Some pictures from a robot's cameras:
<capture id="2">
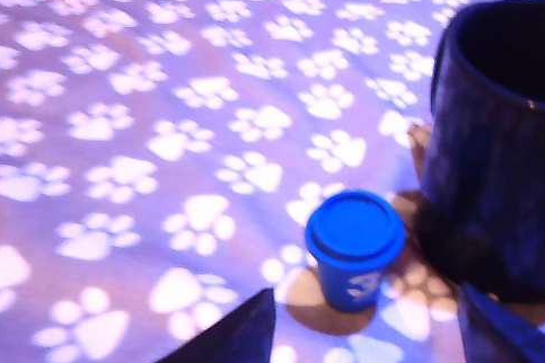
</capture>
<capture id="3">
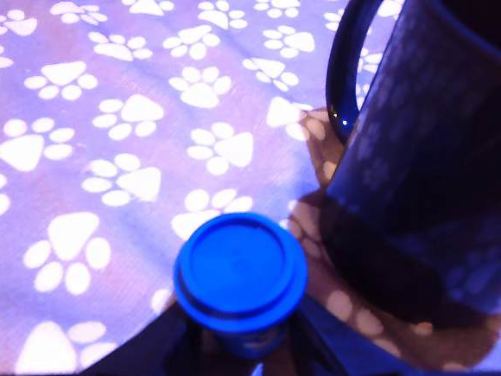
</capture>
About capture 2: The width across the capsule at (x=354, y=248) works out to 3 centimetres.
